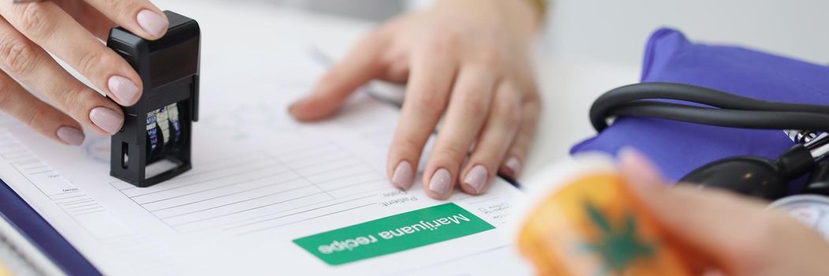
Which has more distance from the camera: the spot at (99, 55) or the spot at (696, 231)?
spot at (99, 55)
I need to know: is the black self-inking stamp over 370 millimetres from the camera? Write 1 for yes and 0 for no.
1
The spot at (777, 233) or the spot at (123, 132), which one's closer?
spot at (777, 233)
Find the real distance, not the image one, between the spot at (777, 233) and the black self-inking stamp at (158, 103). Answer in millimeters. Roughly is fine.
275
